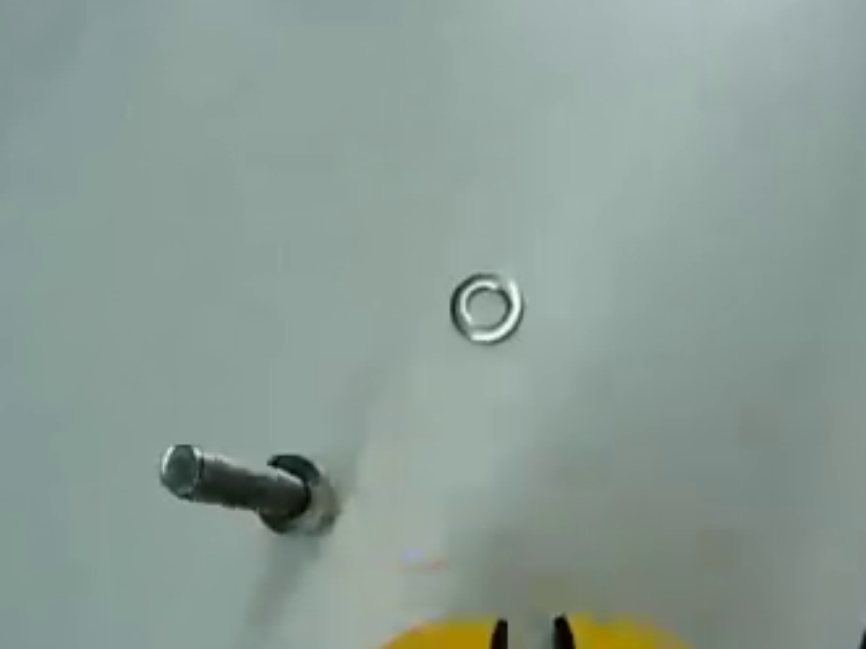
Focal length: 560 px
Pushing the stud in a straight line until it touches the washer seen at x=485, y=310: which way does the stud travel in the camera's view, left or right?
Right

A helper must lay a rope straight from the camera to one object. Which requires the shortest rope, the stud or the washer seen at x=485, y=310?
The stud

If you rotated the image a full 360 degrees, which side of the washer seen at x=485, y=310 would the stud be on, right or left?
Left

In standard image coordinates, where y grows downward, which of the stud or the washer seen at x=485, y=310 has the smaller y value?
The washer

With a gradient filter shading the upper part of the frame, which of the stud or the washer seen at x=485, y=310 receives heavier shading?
The washer

